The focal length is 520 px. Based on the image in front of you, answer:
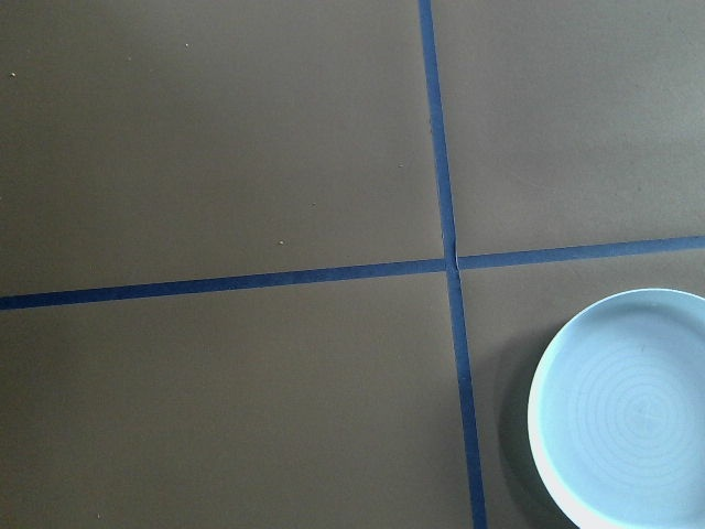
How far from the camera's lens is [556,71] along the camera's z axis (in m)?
0.404

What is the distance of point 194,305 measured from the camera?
394 mm

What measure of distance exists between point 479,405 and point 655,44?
312mm

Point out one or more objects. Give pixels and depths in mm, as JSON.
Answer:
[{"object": "like pale blue plate", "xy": [628, 413], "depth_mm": 374}]

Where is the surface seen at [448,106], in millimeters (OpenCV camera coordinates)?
(75, -130, 403)

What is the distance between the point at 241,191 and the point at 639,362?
322 millimetres

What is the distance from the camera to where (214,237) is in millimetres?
398

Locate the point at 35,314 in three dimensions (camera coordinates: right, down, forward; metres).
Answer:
(-0.242, 0.032, 0.396)

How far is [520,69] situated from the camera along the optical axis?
15.93 inches

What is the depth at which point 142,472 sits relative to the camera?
15.15 inches

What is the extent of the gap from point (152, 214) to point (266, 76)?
0.140 metres

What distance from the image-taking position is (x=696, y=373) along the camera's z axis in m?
0.374

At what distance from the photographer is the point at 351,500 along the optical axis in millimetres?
380

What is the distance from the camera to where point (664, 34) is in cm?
40.4

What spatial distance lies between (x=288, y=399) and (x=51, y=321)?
191mm
